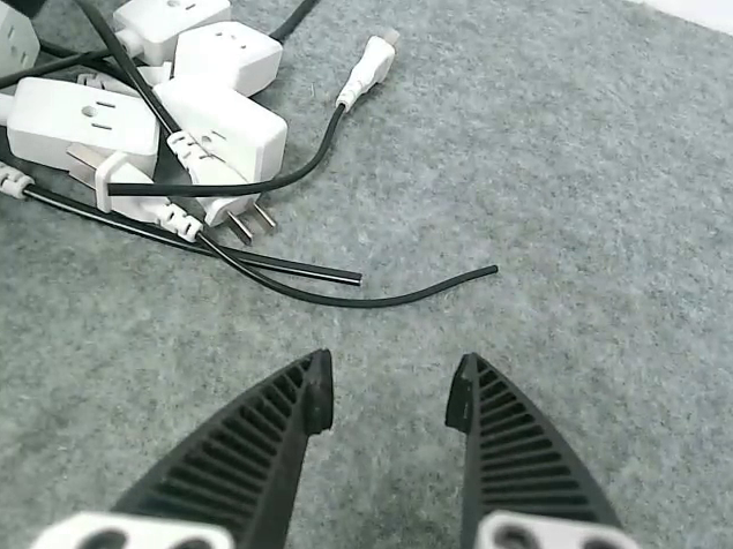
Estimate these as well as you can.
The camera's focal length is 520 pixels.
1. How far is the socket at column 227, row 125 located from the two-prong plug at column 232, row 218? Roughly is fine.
4 centimeters
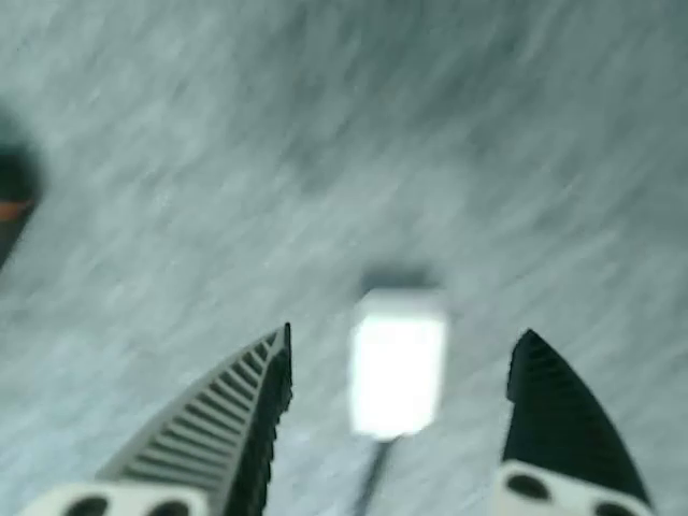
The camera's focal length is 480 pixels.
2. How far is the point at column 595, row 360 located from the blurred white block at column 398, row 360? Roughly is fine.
8 centimeters
